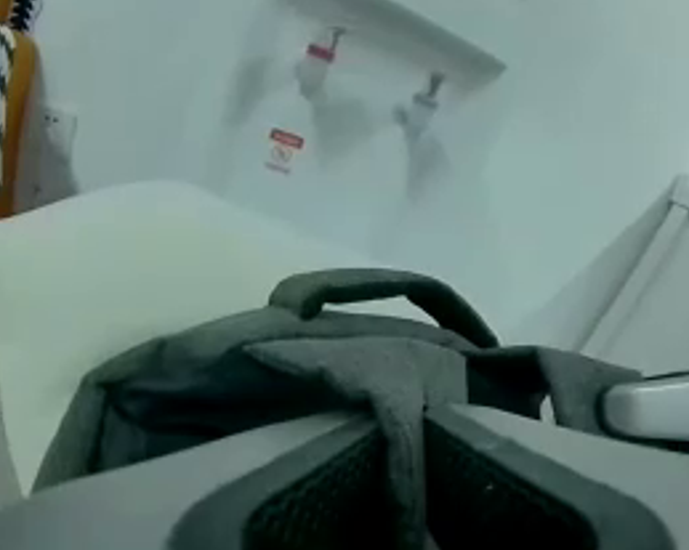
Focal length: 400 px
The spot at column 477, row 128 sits 0.407 m from the camera.
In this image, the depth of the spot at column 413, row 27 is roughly 0.332 m.
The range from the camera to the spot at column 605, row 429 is 0.173 m.
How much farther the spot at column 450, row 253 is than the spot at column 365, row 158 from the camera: 0.410 m.
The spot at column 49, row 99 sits 0.608 m from the camera.
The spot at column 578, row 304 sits 0.956 m from the camera.
